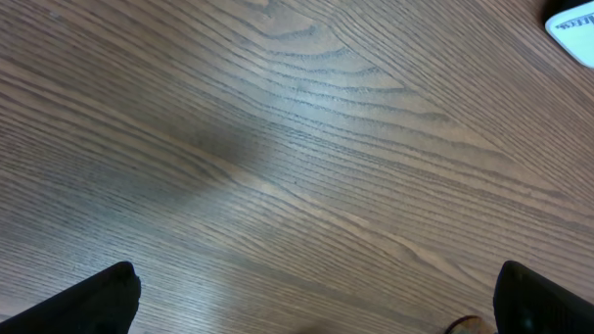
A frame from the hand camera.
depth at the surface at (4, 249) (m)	0.224
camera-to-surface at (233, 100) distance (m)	0.239
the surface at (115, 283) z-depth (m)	0.081
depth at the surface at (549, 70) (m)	0.305
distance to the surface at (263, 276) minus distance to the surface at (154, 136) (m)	0.050
